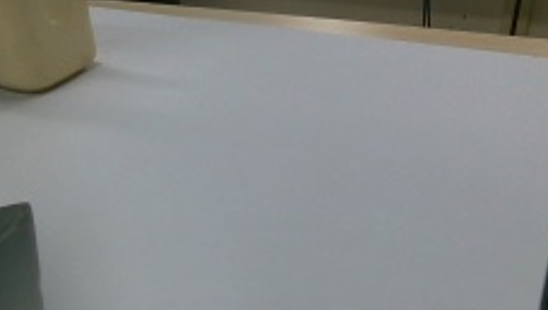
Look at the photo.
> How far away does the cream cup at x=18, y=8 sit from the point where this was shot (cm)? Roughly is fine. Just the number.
36
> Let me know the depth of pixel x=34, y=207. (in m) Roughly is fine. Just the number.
0.27
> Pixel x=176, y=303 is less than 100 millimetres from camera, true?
No.
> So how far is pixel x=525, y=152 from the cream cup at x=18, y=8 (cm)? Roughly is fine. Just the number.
34
